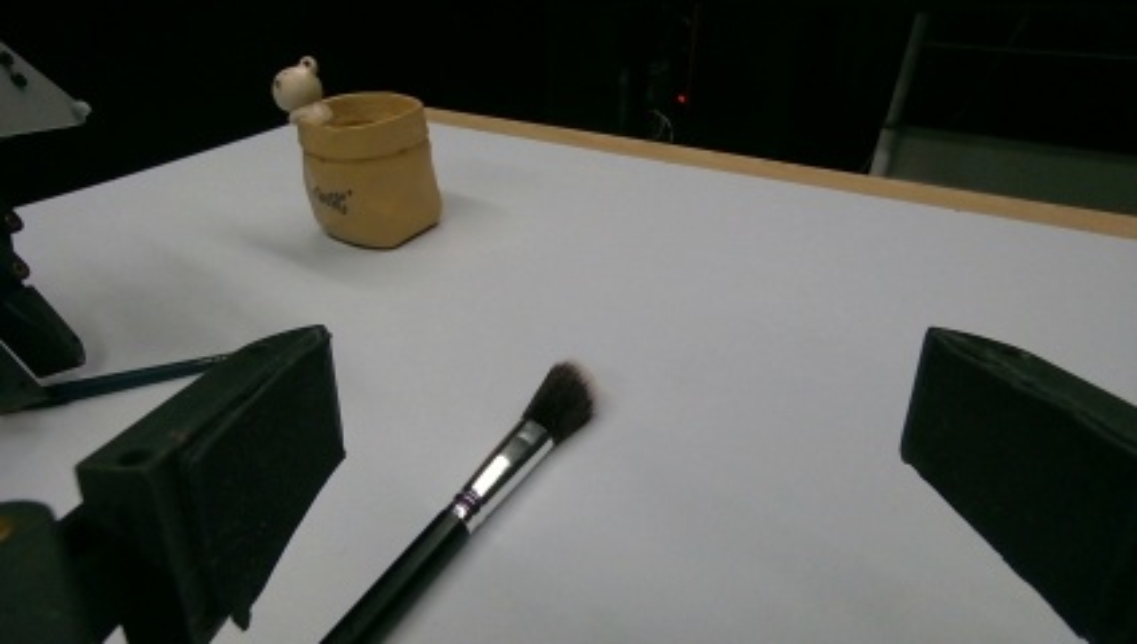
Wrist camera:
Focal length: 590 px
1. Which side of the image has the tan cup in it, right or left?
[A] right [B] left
B
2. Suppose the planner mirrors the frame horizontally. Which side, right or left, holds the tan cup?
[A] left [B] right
B
